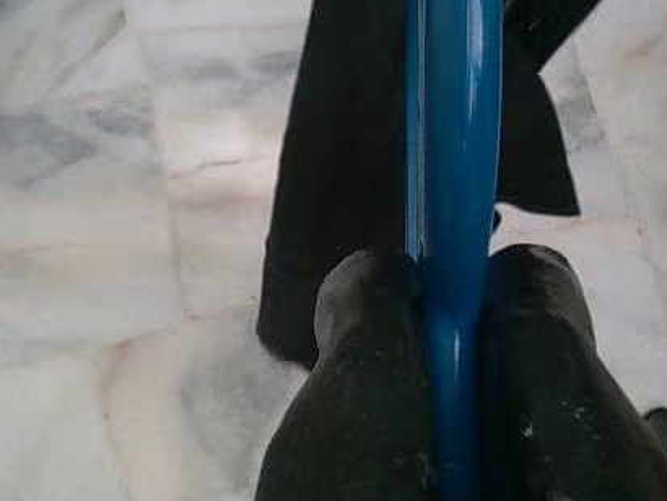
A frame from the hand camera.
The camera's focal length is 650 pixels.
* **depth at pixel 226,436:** 74 cm
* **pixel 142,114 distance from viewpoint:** 88 cm
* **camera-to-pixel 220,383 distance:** 76 cm
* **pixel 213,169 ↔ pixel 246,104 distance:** 10 cm
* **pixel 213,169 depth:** 85 cm
